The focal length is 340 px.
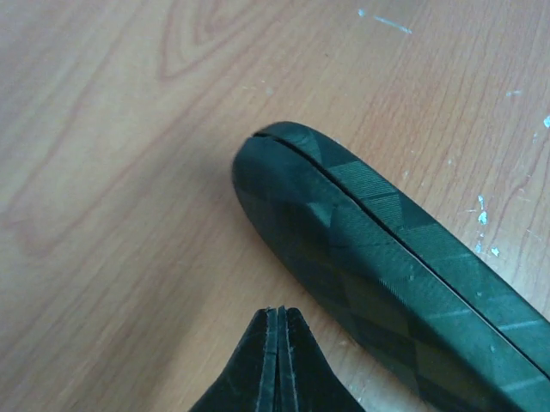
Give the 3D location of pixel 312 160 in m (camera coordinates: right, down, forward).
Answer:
(0.011, -0.013, 0.091)

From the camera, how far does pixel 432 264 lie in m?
0.09

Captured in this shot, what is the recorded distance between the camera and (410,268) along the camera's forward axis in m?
0.09

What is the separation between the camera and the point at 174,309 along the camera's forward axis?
0.13 metres

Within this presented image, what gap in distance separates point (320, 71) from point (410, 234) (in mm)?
115

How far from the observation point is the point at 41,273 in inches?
4.86

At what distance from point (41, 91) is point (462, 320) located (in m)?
0.18

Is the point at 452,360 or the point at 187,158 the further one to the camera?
the point at 187,158

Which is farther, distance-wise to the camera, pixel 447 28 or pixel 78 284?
pixel 447 28

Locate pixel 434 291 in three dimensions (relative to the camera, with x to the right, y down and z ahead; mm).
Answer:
(42, 22, 86)

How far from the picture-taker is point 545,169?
0.595 ft

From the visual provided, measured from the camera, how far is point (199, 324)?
0.13 meters

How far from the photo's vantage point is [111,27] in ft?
0.52

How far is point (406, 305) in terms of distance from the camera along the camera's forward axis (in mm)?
86

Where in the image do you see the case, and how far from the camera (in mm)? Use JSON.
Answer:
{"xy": [387, 257], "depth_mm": 87}

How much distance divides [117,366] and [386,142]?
0.498ft

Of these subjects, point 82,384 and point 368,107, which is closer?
point 82,384

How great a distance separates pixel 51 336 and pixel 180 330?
0.146 ft
